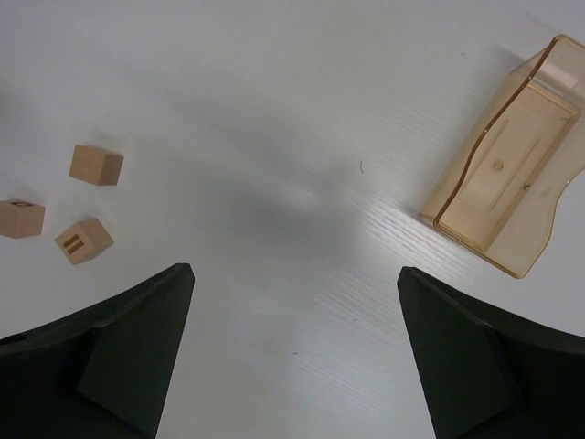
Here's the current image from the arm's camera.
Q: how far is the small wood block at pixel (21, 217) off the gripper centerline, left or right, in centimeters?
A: left by 25.6 centimeters
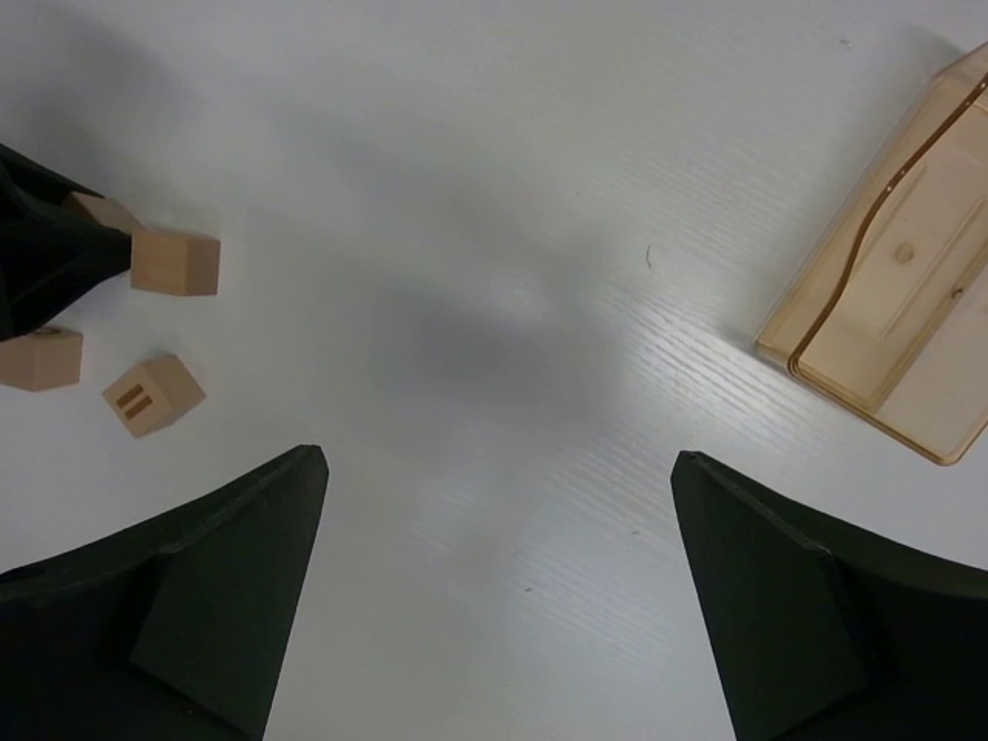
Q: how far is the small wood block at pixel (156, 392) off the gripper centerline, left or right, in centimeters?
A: left by 17.6 centimeters
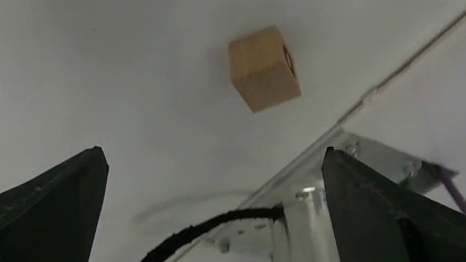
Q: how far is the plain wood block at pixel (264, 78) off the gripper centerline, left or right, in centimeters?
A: right by 2.4 centimeters
